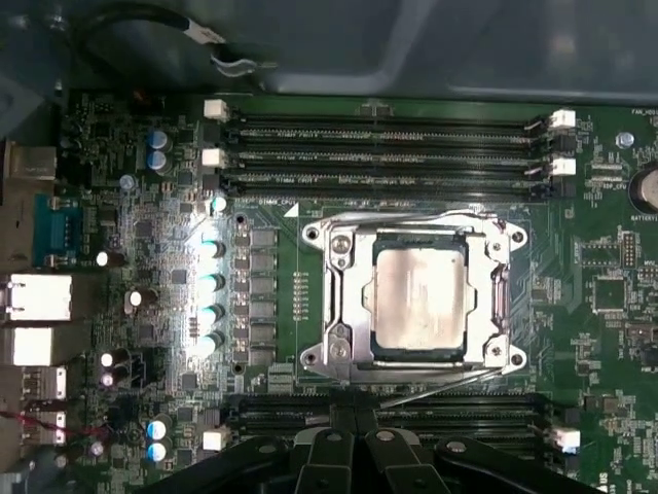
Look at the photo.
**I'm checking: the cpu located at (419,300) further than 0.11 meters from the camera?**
Yes

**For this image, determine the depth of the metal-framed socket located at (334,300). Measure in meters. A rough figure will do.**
0.18 meters

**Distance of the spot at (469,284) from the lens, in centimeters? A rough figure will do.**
18 centimeters

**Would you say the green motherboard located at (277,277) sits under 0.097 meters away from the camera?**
No

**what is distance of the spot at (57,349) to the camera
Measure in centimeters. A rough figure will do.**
16 centimeters

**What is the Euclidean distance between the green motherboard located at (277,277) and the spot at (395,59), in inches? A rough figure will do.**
4 inches

